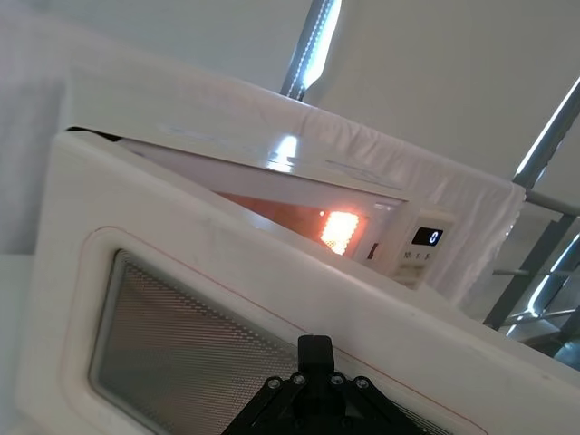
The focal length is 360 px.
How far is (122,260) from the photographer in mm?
216

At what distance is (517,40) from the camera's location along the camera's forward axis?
1.120 meters

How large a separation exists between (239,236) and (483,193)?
113.0cm

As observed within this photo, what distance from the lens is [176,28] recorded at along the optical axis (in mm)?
703

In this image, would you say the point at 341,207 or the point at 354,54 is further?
the point at 354,54

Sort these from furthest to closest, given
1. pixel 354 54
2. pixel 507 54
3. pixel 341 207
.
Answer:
pixel 507 54 > pixel 354 54 > pixel 341 207

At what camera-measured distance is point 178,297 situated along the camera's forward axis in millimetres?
206

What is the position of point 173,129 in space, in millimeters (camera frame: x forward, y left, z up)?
(317, 106, 78)

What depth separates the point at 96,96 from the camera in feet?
1.103

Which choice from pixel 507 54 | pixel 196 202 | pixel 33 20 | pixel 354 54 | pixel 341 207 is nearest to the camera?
pixel 196 202

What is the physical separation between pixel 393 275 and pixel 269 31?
0.628 meters

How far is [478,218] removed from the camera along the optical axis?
46.16 inches

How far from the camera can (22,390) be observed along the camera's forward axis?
0.893ft

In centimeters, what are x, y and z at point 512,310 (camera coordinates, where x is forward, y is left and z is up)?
(183.2, -112.6, -47.6)

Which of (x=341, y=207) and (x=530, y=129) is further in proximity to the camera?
(x=530, y=129)

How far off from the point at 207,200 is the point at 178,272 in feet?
0.145

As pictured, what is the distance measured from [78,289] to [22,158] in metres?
0.360

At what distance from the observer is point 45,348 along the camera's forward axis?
25.4 centimetres

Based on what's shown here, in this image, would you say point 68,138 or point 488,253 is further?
point 488,253

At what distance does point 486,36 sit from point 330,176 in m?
0.993

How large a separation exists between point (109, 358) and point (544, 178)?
1845 mm

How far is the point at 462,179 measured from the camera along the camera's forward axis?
1.031 m

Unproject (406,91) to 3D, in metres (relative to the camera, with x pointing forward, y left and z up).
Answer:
(1.024, -0.323, 0.363)
